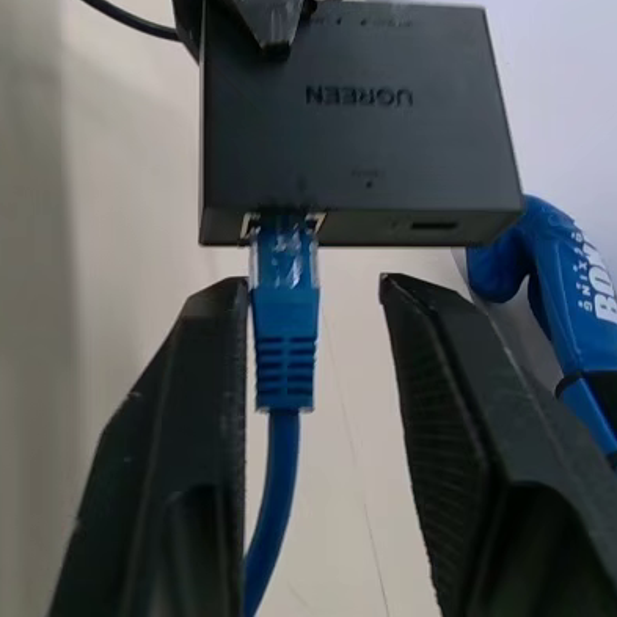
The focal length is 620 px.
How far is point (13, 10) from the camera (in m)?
0.264
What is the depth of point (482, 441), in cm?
6.2
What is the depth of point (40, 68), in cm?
26.1
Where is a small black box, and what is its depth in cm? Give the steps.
Pixel: (376, 131)
Edge pixels: (203, 124), (506, 124)
Span in pixels = 506 - 203 = 303 px
Physical span ≈ 5.7 cm
Depth = focal length · physical span / span in pixels = 620 · 5.7 / 303 = 11.7 cm
